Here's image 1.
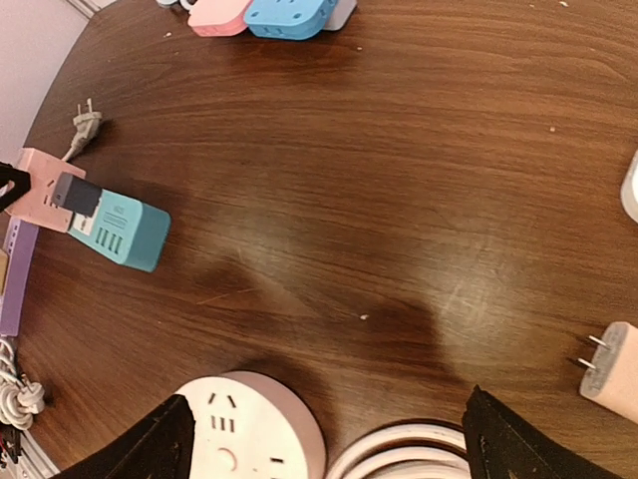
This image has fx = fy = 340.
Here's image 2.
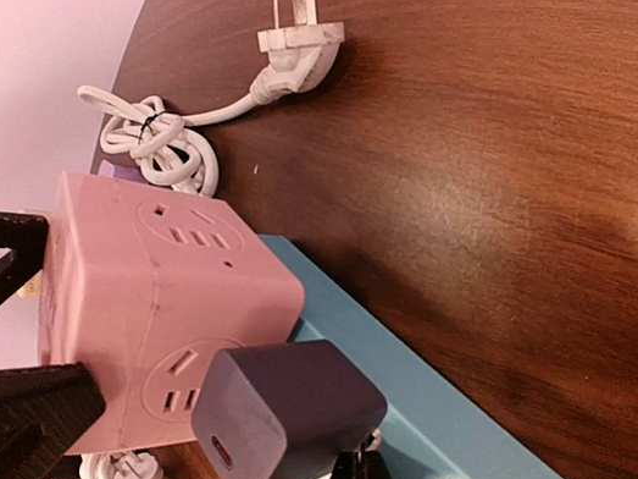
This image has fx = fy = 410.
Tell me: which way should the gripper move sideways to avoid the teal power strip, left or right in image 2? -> Left.
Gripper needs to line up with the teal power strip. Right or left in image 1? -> Left.
